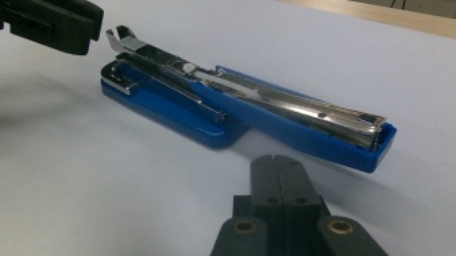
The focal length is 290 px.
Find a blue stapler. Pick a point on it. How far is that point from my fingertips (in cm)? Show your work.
Where the fingertips would meet: at (271, 178), depth ≈ 11.2 cm
Blue stapler: at (211, 104), depth ≈ 17.5 cm
Ahead = object depth − fingertip depth = 17.5 − 11.2 = 6.3 cm
Right of the fingertips ≈ -3.1 cm
Down from the fingertips ≈ -4.0 cm
Straight-line distance = √(ahead² + right² + down²) = √(6.3² + (-3.1)² + (-4.0)²) = 8.1 cm
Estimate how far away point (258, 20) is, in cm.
30.7
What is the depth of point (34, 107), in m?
0.227
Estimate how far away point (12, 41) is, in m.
0.320
